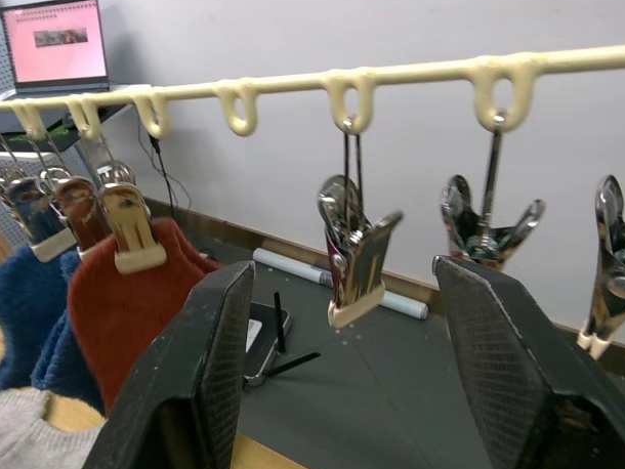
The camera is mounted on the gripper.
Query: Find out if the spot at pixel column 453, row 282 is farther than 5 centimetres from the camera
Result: Yep.
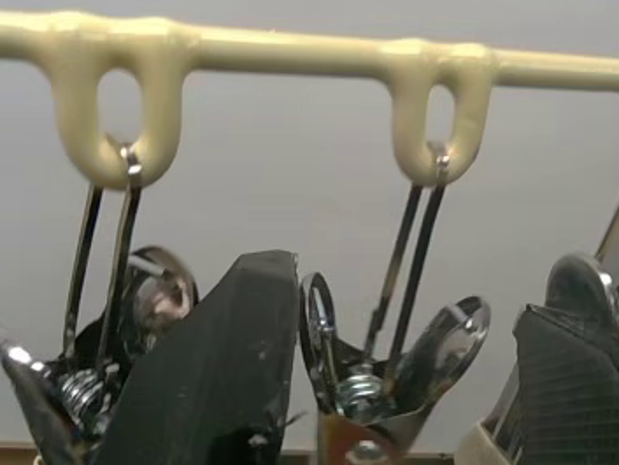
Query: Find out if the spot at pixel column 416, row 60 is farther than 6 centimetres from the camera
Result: Yep.
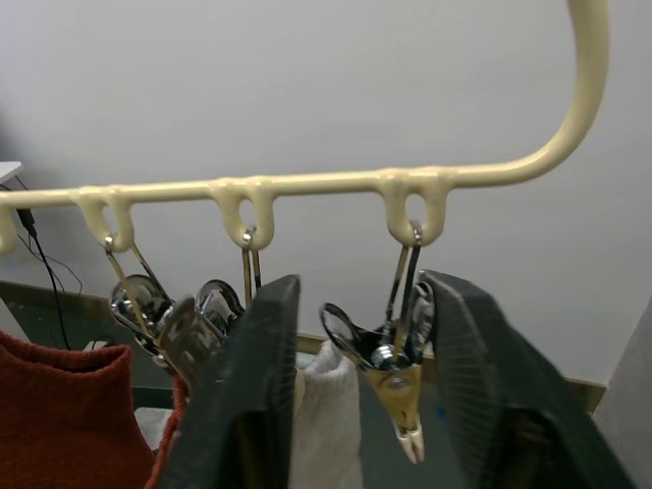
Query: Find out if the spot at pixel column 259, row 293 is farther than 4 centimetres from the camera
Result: Yep.
